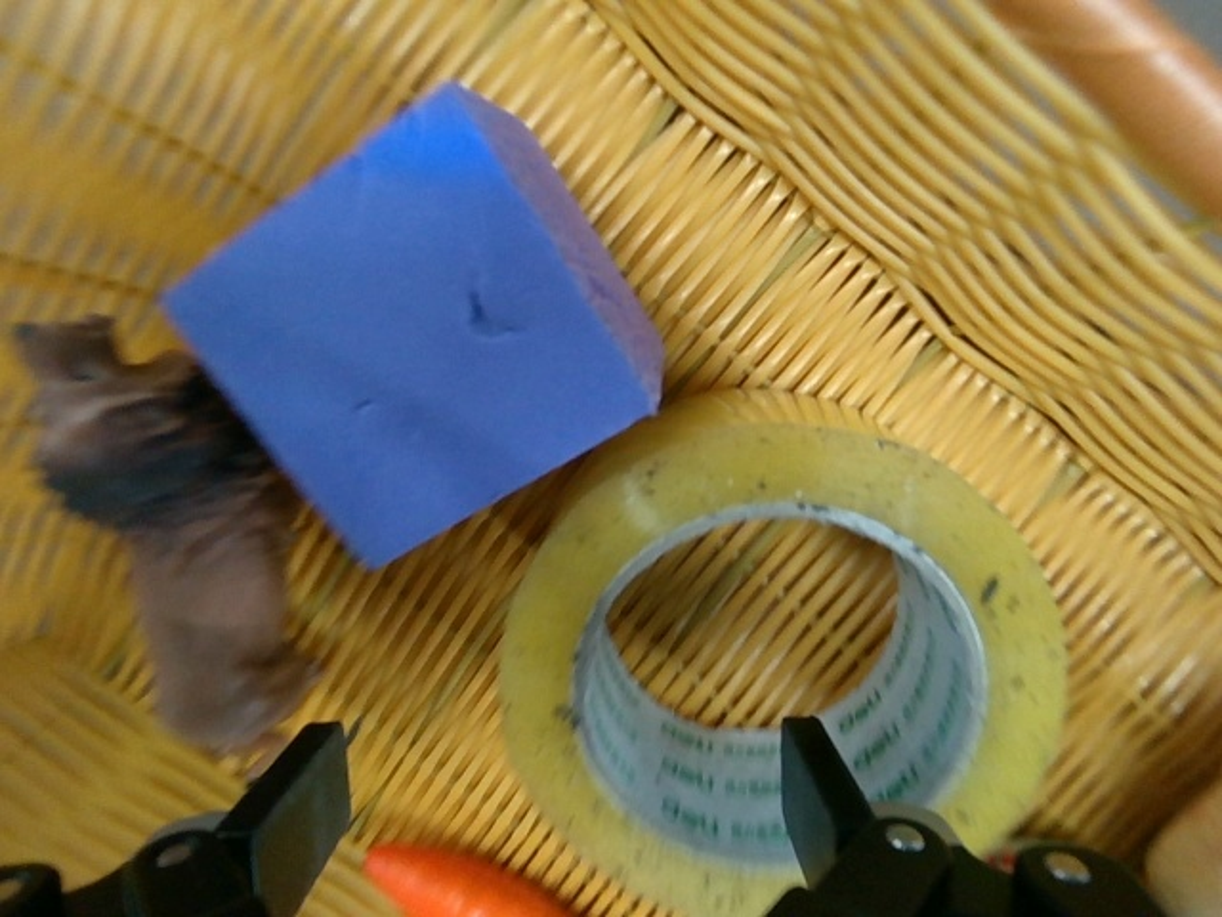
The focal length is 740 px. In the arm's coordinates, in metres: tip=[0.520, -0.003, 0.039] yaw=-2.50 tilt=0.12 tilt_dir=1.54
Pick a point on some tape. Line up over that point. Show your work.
Tape: pixel (669, 801)
Where the gripper would land: (566, 730)
Offset right in the picture ≈ 0.023 m
Offset up in the picture ≈ -0.021 m
Picture right, in the arm's axes = (cos(yaw), sin(yaw)) = (cos(-2.50), sin(-2.50)) = (-0.801, -0.598)
Picture up, in the arm's axes = (-sin(yaw), cos(yaw)) = (0.598, -0.801)
Move = offset right × picture right + offset up × picture up = 0.023 × (-0.801, -0.598) + (-0.021) × (0.598, -0.801) = (-0.031, 0.003) m
Target = tip + move = (0.520, -0.003) + (-0.031, 0.003) = (0.489, 0.000) m
Distance to move = √((-0.031)² + 0.003²) = 0.031 m
Already lined up (within 0.02 m)? 0.031 ≥ 0.02, so no
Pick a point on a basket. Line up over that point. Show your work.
Basket: pixel (860, 209)
Where the gripper would land: (566, 730)
Offset right in the picture ≈ 0.063 m
Offset up in the picture ≈ 0.111 m
Picture right, in the arm's axes = (cos(yaw), sin(yaw)) = (cos(-2.50), sin(-2.50)) = (-0.801, -0.598)
Picture up, in the arm's axes = (-sin(yaw), cos(yaw)) = (0.598, -0.801)
Move = offset right × picture right + offset up × picture up = 0.063 × (-0.801, -0.598) + 0.111 × (0.598, -0.801) = (0.016, -0.127) m
Target = tip + move = (0.520, -0.003) + (0.016, -0.127) = (0.536, -0.130) m
Distance to move = √(0.016² + (-0.127)²) = 0.128 m
Already lined up (within 0.02 m)? 0.128 ≥ 0.02, so no
